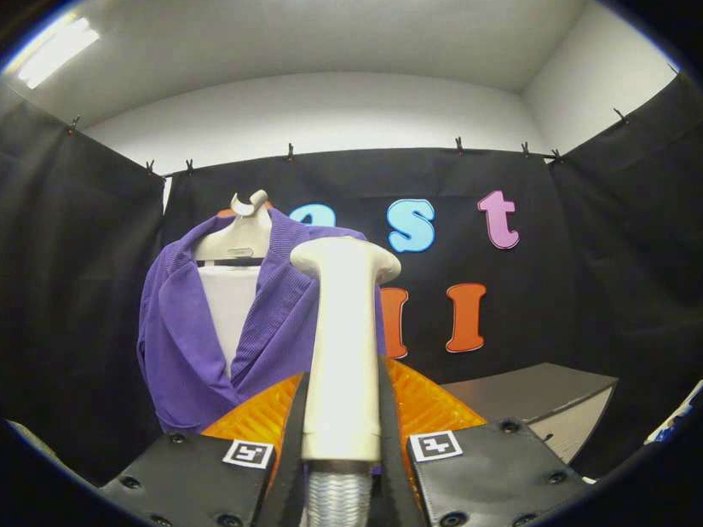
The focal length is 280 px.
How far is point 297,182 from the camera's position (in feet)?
3.994

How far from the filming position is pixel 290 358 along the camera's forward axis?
1.248 ft

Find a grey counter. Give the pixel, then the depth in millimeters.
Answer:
[541,399], 470 millimeters

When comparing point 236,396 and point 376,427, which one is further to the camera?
point 236,396

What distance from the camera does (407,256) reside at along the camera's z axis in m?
1.107

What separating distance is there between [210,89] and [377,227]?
2.496m

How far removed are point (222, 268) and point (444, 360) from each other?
3.118 ft

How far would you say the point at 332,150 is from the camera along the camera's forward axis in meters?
1.270

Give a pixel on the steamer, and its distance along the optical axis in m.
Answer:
(343,339), 0.122 m

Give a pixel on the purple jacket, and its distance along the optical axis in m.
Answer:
[191,339], 0.377 m

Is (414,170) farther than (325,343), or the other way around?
(414,170)

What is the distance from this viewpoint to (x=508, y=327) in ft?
3.392

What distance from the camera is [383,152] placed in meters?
1.242

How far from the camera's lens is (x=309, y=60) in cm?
180.7

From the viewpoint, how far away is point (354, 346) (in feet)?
0.392

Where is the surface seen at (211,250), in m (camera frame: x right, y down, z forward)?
(-0.253, -0.025, 0.461)

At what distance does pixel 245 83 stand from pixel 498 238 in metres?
2.618

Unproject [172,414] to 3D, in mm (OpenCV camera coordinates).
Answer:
(-317, 315, 350)

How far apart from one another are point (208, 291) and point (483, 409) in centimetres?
63.3

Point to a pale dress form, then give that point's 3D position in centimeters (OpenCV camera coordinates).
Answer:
[236, 237], at (-20.4, -5.1, 46.5)

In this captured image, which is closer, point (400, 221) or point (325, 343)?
point (325, 343)
